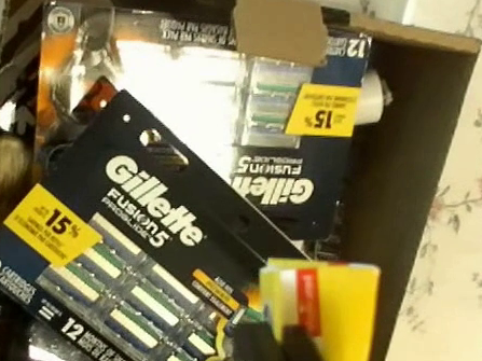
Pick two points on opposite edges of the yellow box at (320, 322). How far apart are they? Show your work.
Physical span ≈ 2.2 cm
Endpoints: (269, 317), (373, 329)
Span in pixels = √((373 − 269)² + (329 − 317)²) = 105 px
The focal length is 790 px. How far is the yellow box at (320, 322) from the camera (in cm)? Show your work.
Depth = focal length × physical span / span in pixels = 790 × 2.2 / 105 = 16.6 cm
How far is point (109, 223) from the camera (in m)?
0.444
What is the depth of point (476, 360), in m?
0.671
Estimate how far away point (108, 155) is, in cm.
43.1
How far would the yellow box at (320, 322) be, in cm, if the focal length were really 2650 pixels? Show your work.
Depth = focal length × physical span / span in pixels = 2650 × 2.2 / 105 = 55.5 cm
